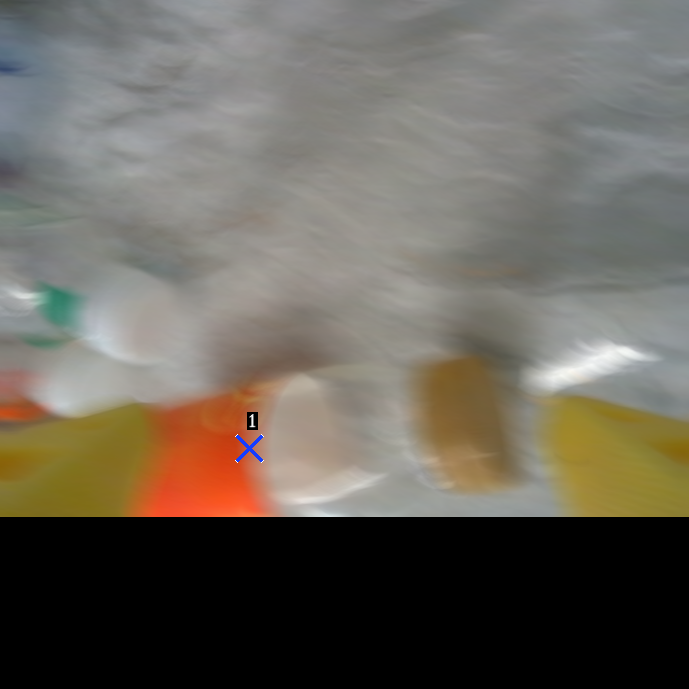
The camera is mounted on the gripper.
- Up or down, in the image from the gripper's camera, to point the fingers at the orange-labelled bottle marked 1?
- down
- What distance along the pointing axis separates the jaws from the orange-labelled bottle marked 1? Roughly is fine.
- ~29 mm
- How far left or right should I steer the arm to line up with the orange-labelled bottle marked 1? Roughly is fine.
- left: 33 mm
